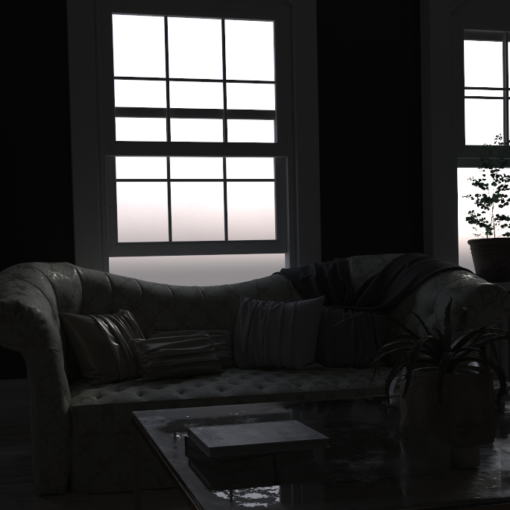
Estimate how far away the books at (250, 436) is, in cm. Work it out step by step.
Edge pixels: (194, 443), (324, 435)
Physical size ≈ 33.6 cm
Size in the image = √((324 - 194)² + (443 - 435)²) = 130 px
Focal length ≈ 660 px
Distance from the camera = focal length × physical size / size in the image = 660 × 33.6 / 130 = 170.6 cm
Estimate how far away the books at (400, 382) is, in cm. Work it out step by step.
Edge pixels: (388, 396), (478, 362)
Physical size ≈ 31.2 cm
Size in the image = √((478 - 388)² + (396 - 362)²) = 96 px
Distance from the camera = focal length × physical size / size in the image = 660 × 31.2 / 96 = 214.5 cm
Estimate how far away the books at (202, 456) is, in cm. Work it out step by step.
Edge pixels: (184, 436), (280, 452)
Physical size ≈ 25.9 cm
Size in the image = √((280 - 184)² + (452 - 436)²) = 97 px
Distance from the camera = focal length × physical size / size in the image = 660 × 25.9 / 97 = 176.2 cm
